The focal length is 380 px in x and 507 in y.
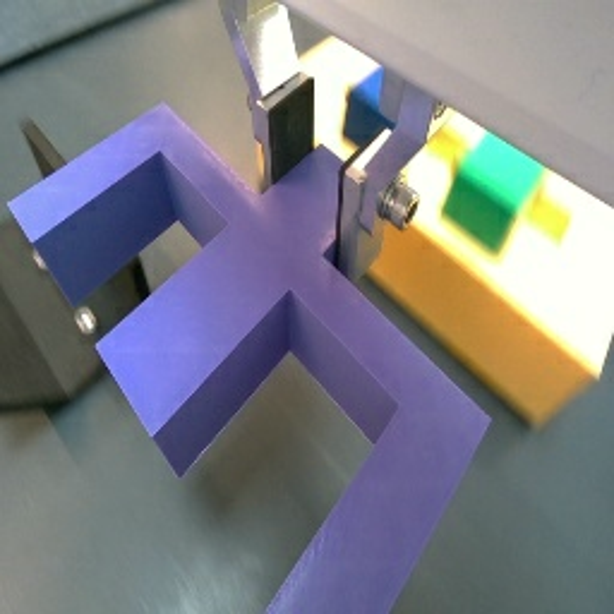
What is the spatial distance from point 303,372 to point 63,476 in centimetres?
13.2

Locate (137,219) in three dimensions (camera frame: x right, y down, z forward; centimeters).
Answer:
(-7.3, -3.0, 16.9)

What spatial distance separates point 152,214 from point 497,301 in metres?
0.177

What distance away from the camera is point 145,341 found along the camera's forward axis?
11.7 cm

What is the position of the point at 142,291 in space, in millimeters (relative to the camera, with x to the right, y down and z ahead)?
(-88, -6, 208)

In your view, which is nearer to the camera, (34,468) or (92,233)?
(92,233)

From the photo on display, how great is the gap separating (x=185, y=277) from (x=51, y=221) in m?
0.060

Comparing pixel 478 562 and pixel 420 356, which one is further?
pixel 478 562

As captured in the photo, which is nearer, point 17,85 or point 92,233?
point 92,233

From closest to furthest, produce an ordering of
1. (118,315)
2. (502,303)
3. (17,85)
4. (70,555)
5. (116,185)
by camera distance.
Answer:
1. (116,185)
2. (70,555)
3. (502,303)
4. (118,315)
5. (17,85)

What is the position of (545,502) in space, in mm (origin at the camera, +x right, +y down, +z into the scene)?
(133, 80, 202)

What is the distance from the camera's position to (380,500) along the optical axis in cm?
9.7

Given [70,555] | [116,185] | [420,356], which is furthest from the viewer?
[70,555]

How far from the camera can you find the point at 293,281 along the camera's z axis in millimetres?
128

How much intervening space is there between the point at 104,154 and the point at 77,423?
11.2 centimetres

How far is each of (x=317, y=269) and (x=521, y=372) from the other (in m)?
0.145

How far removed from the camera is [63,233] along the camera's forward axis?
14.6 centimetres

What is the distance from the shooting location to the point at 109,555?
17.4cm

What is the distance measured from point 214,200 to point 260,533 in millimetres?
122

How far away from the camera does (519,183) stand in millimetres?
192

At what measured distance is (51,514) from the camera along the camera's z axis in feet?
0.590

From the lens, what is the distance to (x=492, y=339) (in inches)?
8.29

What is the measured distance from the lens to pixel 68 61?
0.351 meters
